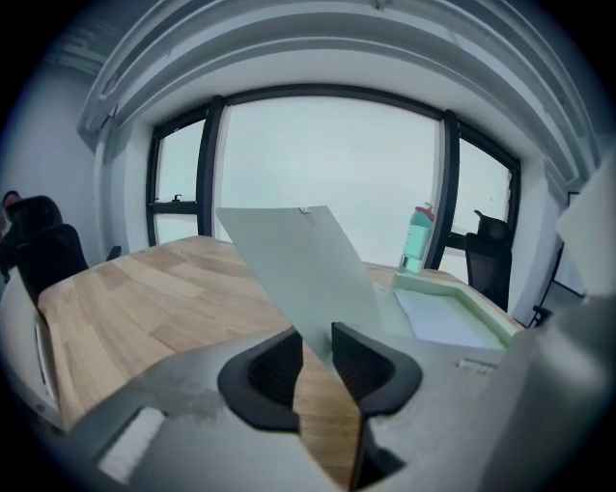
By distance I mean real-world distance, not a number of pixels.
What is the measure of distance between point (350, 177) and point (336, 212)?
0.230 metres

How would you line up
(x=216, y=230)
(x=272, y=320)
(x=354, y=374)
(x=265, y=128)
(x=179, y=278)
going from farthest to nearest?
(x=216, y=230)
(x=265, y=128)
(x=179, y=278)
(x=272, y=320)
(x=354, y=374)

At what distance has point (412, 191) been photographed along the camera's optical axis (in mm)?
769

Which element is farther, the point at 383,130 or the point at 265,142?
the point at 265,142

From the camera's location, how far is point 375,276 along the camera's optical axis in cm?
44.5

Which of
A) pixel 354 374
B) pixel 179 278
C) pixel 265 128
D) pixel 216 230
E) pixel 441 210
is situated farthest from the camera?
pixel 216 230

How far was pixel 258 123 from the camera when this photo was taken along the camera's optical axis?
0.823m

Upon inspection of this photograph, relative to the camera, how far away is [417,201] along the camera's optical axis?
2.547 feet

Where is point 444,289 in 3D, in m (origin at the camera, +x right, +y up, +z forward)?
(0.367, -0.117, 0.294)

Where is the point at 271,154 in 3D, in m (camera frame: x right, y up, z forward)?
(-0.241, 0.606, 0.865)

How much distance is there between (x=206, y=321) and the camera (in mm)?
202

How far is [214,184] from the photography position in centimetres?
96.6

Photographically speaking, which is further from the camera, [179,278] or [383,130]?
[383,130]

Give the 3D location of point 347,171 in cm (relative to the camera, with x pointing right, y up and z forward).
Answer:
(23.6, 45.7, 81.5)

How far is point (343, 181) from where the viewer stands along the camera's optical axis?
2.735 ft

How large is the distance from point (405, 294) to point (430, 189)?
0.844 m

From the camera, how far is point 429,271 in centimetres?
54.5

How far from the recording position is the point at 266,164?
88.6 centimetres

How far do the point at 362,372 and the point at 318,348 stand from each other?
0.046 meters

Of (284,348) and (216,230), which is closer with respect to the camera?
(284,348)

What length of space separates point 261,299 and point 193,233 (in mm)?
1224

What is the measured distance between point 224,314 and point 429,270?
0.792 meters

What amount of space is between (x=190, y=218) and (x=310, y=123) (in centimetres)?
119.8
